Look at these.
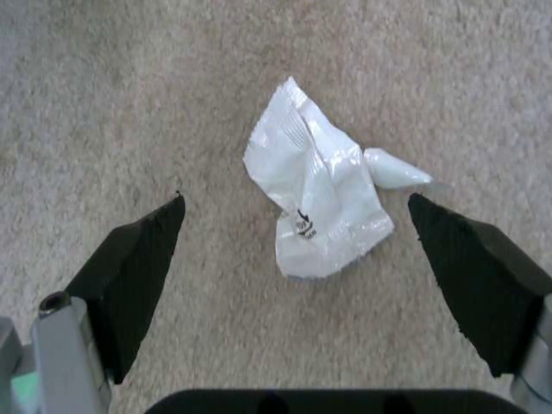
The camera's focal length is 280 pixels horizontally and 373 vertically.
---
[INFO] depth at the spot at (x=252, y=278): 13.5cm
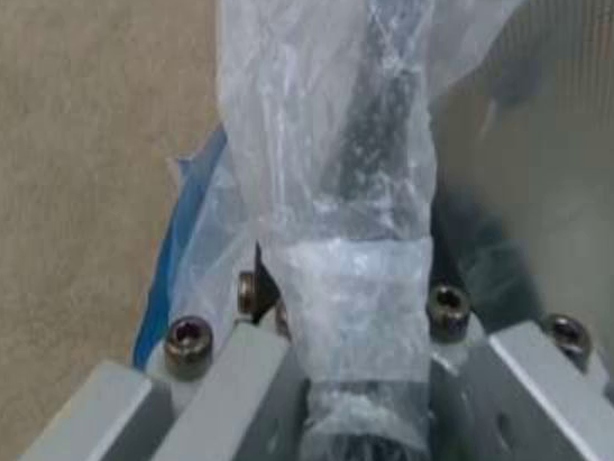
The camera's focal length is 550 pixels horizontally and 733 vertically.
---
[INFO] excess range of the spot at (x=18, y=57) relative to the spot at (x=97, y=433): 42.1cm
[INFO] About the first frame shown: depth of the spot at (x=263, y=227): 13.7cm
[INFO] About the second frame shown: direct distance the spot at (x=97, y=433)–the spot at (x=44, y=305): 39.6cm
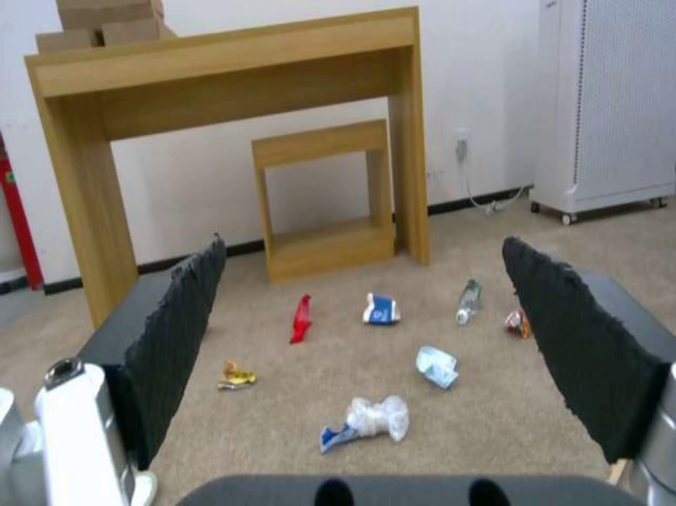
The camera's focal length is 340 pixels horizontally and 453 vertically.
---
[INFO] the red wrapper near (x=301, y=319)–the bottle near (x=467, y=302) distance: 53.7cm
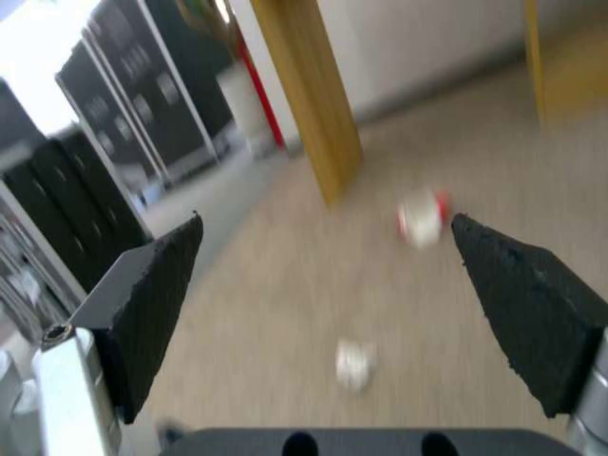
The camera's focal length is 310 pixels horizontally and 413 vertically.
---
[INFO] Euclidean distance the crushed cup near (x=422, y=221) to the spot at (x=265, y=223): 67.3cm
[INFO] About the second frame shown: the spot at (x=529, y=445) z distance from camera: 8.1cm
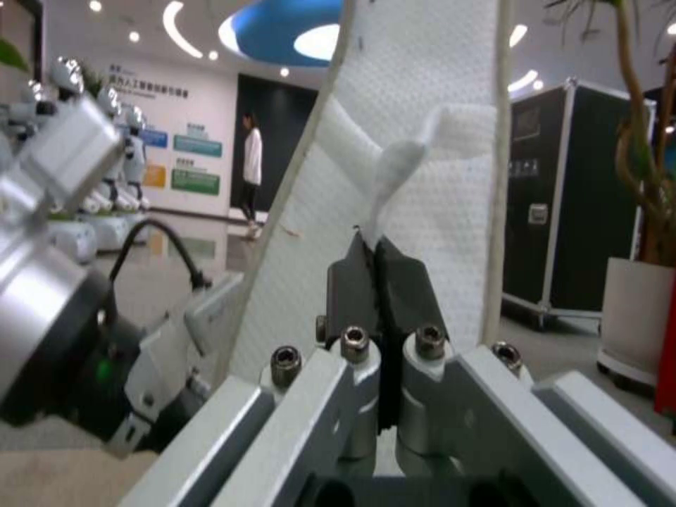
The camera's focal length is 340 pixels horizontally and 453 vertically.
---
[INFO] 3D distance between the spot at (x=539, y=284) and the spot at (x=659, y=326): 86.3cm
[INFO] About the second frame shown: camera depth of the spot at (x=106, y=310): 43.3cm
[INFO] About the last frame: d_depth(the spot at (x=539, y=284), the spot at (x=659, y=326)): 85.9cm
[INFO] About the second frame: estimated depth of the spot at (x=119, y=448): 7.6cm
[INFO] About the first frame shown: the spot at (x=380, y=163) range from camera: 12.3cm
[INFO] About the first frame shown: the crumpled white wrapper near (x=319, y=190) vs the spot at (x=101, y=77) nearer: the crumpled white wrapper near (x=319, y=190)
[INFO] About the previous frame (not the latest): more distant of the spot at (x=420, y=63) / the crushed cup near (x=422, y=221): the spot at (x=420, y=63)
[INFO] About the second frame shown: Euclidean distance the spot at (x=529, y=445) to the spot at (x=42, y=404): 40.2cm
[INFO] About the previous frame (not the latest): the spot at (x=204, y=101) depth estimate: 277.7cm
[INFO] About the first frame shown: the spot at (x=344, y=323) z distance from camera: 13.0cm
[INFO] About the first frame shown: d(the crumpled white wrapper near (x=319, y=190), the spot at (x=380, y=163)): 2.9cm
